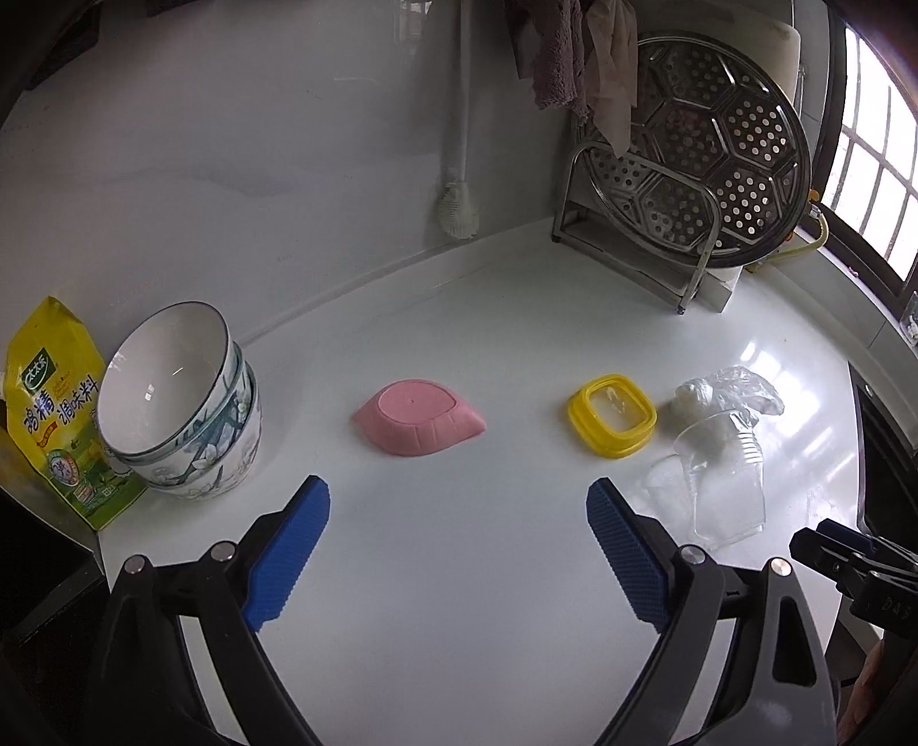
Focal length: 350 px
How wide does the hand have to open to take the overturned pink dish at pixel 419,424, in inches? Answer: Around 3.1 inches
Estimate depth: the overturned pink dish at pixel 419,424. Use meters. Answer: Around 0.238 meters
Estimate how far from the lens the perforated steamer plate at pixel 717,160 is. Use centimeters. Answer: Around 25.6 centimeters
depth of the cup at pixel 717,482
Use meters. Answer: Around 0.232 meters
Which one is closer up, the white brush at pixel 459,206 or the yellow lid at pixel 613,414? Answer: The yellow lid
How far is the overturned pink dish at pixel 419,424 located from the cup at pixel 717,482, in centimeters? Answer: Around 25.4 centimeters
